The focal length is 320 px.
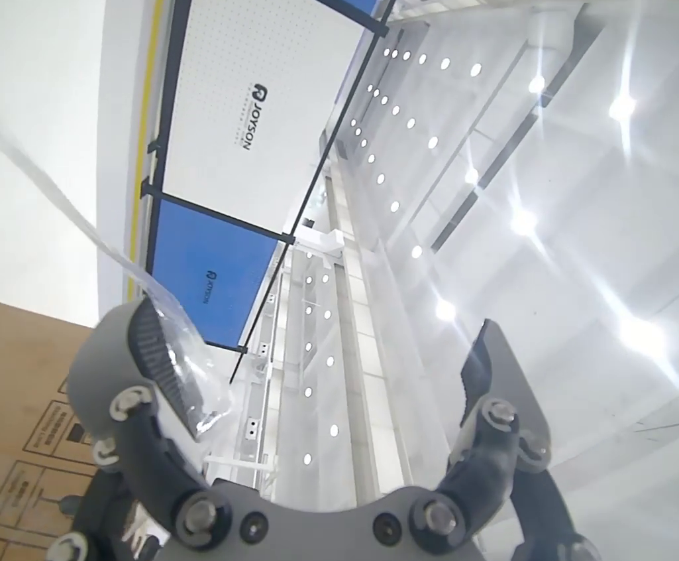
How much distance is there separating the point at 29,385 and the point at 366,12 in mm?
2374

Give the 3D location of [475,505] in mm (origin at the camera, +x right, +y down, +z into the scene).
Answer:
(28, 46, 61)

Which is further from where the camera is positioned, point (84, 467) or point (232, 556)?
point (84, 467)

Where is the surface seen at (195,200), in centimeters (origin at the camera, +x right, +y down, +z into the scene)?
(-107.6, -59.9, 233.3)

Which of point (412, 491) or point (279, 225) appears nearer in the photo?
point (412, 491)

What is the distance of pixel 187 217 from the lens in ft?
7.820

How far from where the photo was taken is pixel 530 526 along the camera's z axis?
67mm

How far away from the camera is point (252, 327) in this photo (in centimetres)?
315.6

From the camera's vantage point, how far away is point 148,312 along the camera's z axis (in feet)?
0.324

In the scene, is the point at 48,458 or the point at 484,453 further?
the point at 48,458

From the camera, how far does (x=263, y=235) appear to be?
2548 millimetres

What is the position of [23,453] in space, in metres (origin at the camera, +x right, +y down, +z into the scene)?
(-0.171, 0.092, 0.144)

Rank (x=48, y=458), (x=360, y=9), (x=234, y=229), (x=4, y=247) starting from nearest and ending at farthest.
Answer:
(x=48, y=458)
(x=4, y=247)
(x=360, y=9)
(x=234, y=229)

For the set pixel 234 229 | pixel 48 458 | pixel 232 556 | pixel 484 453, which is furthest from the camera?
pixel 234 229

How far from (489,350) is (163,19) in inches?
97.69

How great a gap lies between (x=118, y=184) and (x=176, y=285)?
3.532 feet

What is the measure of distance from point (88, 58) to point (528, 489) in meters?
0.442

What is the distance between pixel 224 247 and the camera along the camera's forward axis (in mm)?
2565

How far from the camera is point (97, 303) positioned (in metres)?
0.453

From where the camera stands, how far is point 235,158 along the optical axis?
221.6cm

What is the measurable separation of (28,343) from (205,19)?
2268 mm

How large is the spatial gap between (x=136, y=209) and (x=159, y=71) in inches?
35.48

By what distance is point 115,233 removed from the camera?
6.489 feet
